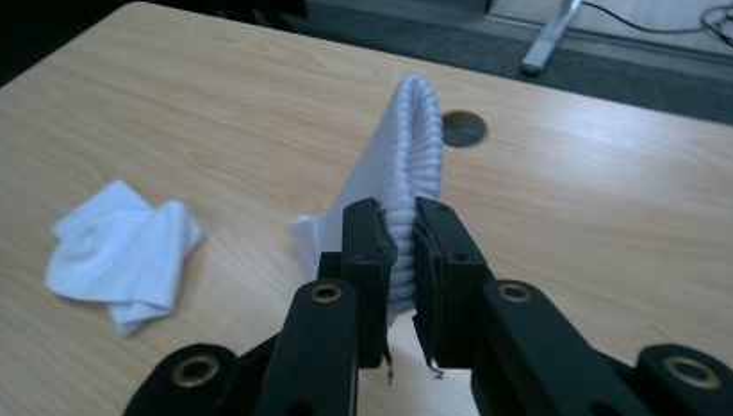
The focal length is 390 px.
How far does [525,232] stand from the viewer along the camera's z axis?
0.964ft

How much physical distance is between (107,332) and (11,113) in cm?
34.3

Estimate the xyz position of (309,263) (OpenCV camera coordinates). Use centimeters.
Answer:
(-4.3, 4.1, 29.0)

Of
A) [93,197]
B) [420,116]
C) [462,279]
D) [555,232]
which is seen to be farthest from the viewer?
[93,197]

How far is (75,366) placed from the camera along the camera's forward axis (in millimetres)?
269

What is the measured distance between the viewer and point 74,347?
10.92 inches

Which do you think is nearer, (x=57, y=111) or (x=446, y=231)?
(x=446, y=231)

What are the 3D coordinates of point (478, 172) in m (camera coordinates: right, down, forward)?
(0.095, -0.030, 0.330)

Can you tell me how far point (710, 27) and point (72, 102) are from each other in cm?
183.0

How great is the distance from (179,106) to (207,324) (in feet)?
0.845

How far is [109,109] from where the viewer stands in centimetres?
43.0

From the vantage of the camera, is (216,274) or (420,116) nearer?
(420,116)

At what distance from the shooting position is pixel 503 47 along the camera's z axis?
144.7 cm

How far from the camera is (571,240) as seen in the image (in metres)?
0.287

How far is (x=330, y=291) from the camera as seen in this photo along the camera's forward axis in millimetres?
73

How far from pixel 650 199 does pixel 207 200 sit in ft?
1.188

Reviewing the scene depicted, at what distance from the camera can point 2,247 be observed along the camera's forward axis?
336mm

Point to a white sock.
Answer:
(409,165)
